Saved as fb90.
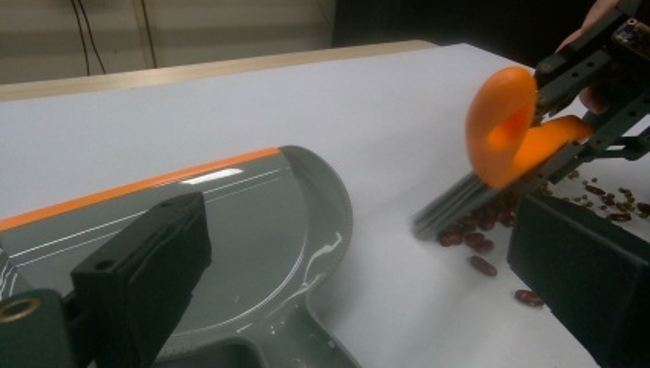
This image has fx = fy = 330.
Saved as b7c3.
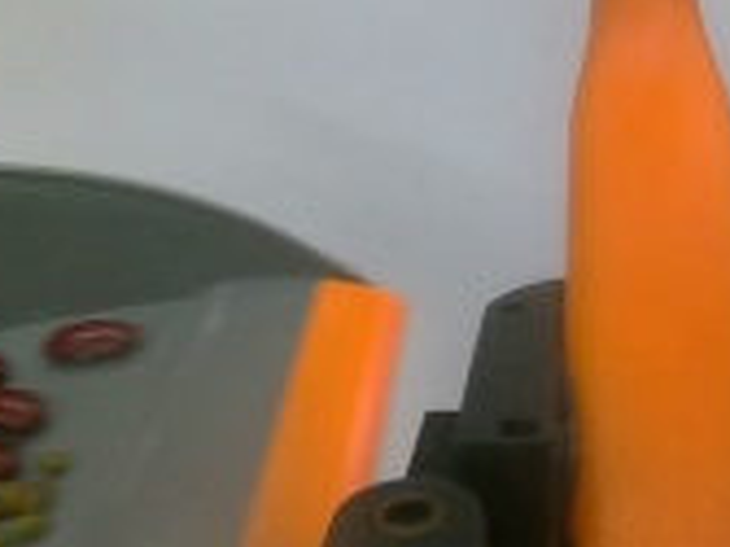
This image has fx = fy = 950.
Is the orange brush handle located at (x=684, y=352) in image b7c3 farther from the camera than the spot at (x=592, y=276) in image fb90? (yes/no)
Yes
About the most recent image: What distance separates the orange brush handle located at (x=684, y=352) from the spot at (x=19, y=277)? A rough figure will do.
14 cm
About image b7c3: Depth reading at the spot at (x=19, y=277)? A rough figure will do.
20 cm
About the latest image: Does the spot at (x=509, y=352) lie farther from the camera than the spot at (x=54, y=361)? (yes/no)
No
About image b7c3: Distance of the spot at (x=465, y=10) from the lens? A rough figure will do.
26 cm
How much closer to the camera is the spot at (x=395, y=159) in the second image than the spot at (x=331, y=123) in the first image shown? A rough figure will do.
11 cm
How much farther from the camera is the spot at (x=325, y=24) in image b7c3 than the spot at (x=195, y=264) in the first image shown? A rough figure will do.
19 cm
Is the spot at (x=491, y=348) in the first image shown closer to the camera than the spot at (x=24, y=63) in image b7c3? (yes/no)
Yes
